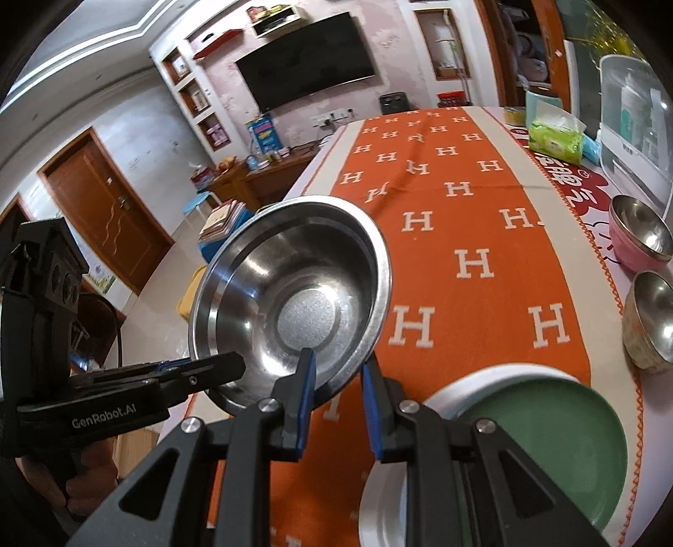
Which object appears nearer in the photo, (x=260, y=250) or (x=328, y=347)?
(x=328, y=347)

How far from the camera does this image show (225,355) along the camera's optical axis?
0.144 metres

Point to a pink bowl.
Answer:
[632, 248]

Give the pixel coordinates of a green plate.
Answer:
[547,438]

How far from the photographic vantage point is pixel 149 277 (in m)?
2.607

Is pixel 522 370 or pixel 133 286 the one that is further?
pixel 133 286

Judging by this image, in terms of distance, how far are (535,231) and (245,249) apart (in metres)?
0.346

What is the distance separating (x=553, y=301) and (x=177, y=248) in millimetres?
3378

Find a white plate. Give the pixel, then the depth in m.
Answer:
(459, 387), 0.177 m

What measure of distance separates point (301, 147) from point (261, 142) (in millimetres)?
385

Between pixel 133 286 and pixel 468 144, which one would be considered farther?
pixel 133 286

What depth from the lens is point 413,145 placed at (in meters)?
0.521

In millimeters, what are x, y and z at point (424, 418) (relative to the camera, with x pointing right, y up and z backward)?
(28, -42, -73)

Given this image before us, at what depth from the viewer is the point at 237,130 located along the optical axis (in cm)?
205.5

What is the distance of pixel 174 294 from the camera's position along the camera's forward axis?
2021mm

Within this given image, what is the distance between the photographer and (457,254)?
0.287 metres

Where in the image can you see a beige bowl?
[648,320]

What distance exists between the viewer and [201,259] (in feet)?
7.244

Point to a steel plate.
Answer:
[387,513]

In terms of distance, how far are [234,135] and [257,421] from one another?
8.885ft

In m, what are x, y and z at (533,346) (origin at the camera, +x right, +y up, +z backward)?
(0.184, -0.053, -0.186)

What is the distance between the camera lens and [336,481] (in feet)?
0.575
